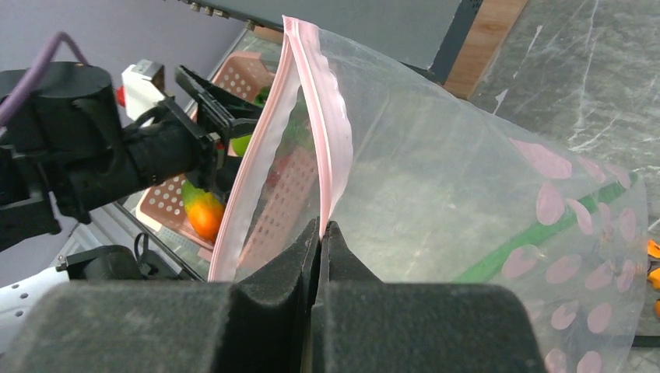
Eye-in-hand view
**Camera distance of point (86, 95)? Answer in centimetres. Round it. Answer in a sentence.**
It's about 23 centimetres away.

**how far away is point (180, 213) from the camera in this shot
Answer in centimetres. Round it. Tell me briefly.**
Around 52 centimetres.

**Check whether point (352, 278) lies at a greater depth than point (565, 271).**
Nope

